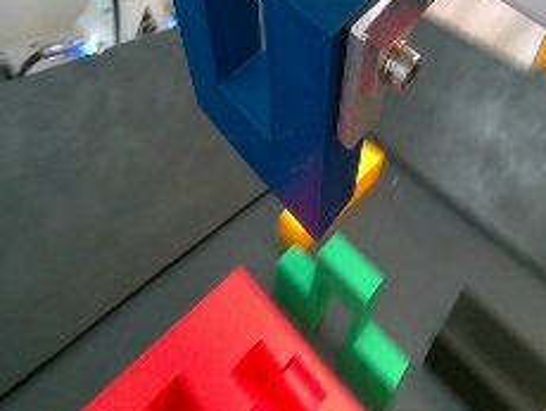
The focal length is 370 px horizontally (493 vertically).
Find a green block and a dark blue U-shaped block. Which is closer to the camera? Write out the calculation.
Green block: at (371, 364), depth ≈ 37.4 cm
Dark blue U-shaped block: at (278, 105), depth ≈ 14.9 cm
Comparison: 14.9 < 37.4
Answer: dark blue U-shaped block
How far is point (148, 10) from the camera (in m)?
0.54
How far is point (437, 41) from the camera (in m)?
0.67
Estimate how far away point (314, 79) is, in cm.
12.5
